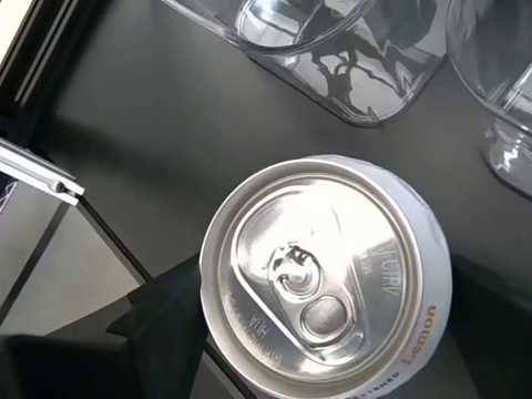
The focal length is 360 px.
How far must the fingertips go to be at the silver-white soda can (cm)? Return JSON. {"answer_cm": 2.9}
